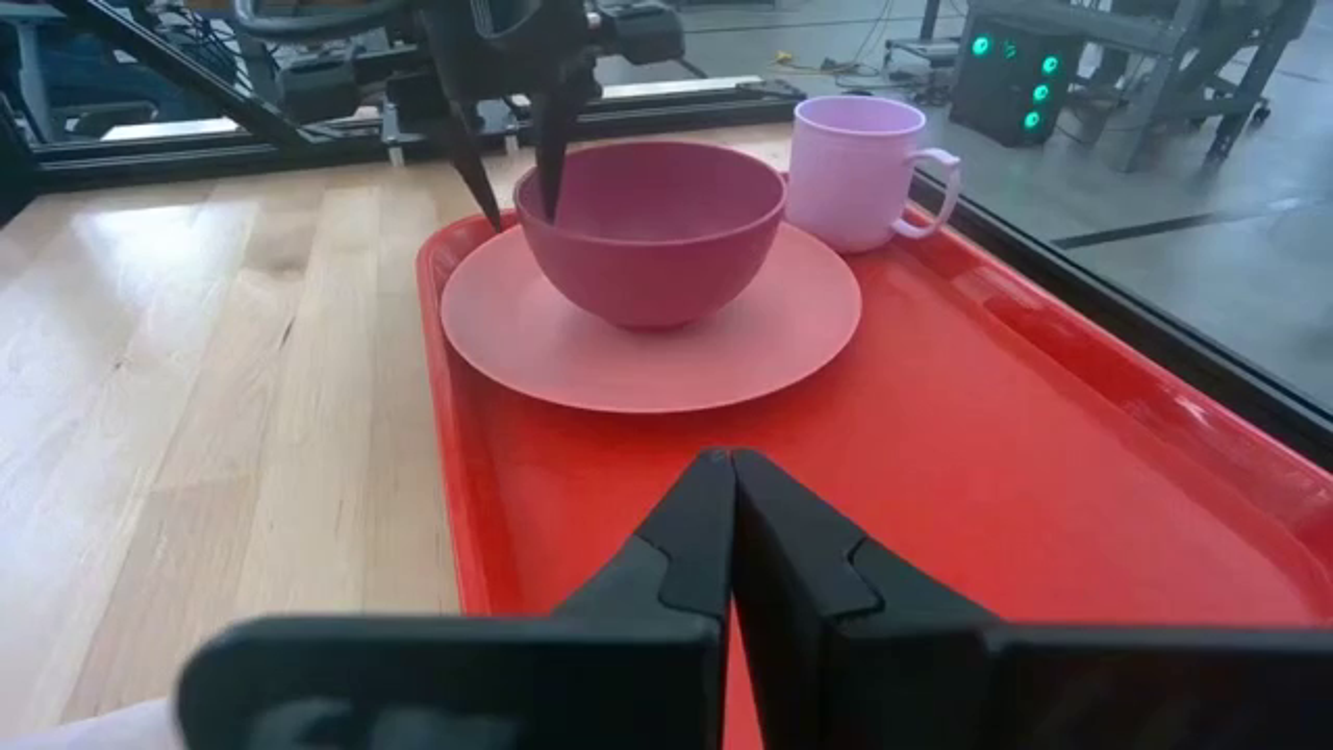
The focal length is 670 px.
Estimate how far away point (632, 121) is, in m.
0.69
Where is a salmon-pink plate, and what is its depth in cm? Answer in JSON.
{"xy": [544, 346], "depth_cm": 38.9}
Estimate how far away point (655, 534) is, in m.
0.07
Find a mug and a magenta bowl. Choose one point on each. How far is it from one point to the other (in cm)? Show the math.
Mug: at (854, 138), depth ≈ 43.3 cm
Magenta bowl: at (650, 251), depth ≈ 32.0 cm
Difference in the image plane ≈ 16.0 cm
Depth difference = 43.3 - 32.0 = 11.3 cm
Straight-line distance = √(difference in the image plane² + depth difference²) = √(16.0² + 11.3²) = 19.6 cm
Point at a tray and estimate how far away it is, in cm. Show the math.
Pixel: (1029, 459)
Opposite edges: (436, 415), (1252, 427)
Span in the image = √((1252 - 436)² + (427 - 415)²) = 816 px
True span ≈ 37.9 cm
Distance = focal length × true span / span in the image = 670 × 37.9 / 816 = 31.1 cm
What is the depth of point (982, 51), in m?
3.75
